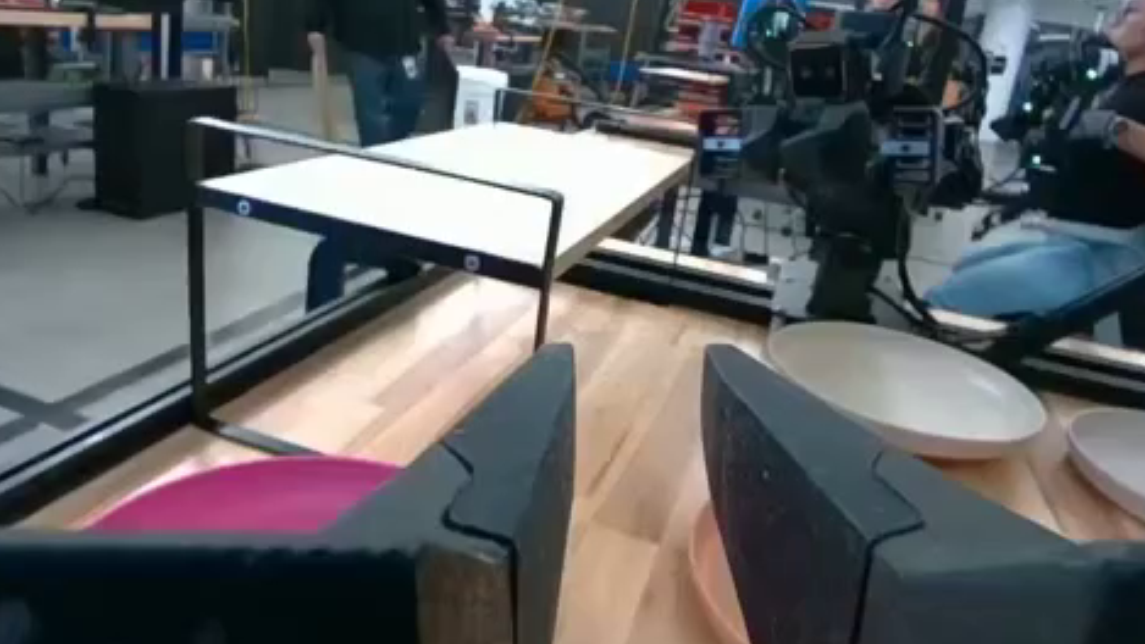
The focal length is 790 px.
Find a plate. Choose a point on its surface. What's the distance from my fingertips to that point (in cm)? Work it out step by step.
Where the fingertips would meet: pixel (650, 381), depth ≈ 11.0 cm
Plate: pixel (948, 408), depth ≈ 59.2 cm
Forward = object depth - fingertip depth = 59.2 - 11.0 = 48.2 cm
Right of the fingertips ≈ 26.9 cm
Down from the fingertips ≈ 10.5 cm
Total distance = sqrt(forward^2 + right^2 + down^2) = sqrt(48.2^2 + 26.9^2 + 10.5^2) = 56.2 cm
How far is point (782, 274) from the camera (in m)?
0.775
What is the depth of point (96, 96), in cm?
318.8
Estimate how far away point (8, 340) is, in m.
2.203
